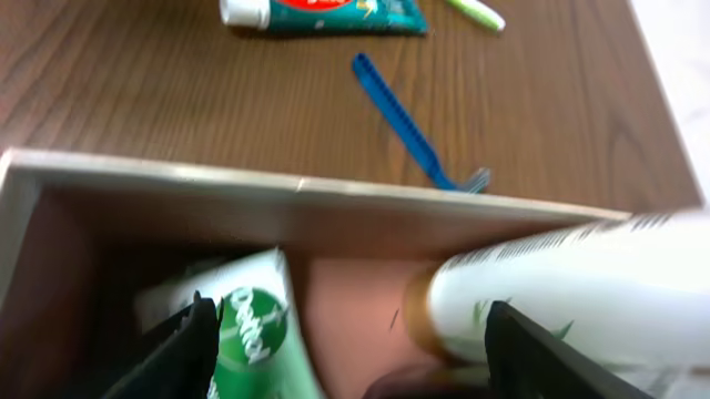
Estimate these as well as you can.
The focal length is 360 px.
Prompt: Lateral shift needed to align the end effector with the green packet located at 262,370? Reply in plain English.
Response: To be in line with the green packet located at 262,370, the fingertips should slide 31 millimetres left.

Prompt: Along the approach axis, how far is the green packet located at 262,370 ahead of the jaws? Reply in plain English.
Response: Along where the gripper points, the separation between its tips and the green packet located at 262,370 is 16 millimetres.

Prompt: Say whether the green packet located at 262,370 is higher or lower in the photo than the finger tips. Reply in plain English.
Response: The green packet located at 262,370 is lower in the photo.

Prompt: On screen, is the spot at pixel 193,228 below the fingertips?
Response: No.

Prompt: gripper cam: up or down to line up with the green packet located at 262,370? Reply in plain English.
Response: To face the green packet located at 262,370 head-on, the arm should shift in its camera frame down.

